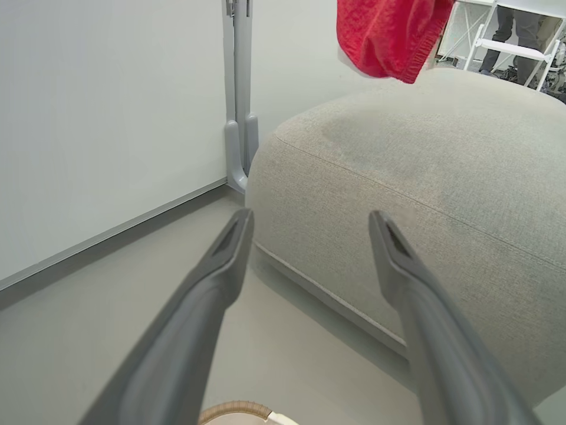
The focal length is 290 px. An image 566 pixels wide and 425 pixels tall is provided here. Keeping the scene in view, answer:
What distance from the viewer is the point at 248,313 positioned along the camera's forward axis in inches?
22.73

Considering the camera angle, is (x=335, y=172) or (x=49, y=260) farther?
(x=49, y=260)

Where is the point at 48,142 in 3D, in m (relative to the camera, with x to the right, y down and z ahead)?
(-0.375, -0.112, 0.465)

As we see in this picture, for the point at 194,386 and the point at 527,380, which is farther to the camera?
the point at 527,380

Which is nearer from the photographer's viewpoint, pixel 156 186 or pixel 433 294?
pixel 433 294

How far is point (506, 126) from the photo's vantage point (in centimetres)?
50.4

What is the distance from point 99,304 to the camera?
1.861ft

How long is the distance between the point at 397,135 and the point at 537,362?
34.9 centimetres

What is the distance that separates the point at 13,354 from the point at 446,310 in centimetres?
67.4

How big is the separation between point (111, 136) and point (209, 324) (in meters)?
0.57

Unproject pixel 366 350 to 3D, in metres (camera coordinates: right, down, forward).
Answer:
(0.157, 0.260, 0.532)

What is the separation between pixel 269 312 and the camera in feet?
1.91

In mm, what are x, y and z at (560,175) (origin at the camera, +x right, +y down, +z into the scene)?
(412, -54, 383)

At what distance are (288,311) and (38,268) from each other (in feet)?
1.56

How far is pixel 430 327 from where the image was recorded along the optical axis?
65 mm

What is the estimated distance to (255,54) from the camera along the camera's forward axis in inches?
27.19

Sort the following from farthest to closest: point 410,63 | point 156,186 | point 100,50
1. point 156,186
2. point 100,50
3. point 410,63

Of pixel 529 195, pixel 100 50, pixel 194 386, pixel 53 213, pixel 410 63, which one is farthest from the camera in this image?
pixel 53 213

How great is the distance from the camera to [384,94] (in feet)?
1.99

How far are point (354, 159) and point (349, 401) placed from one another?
1.291ft

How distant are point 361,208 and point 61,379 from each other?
1.759 feet

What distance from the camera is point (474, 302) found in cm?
32.9

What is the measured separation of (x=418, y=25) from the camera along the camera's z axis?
0.899ft
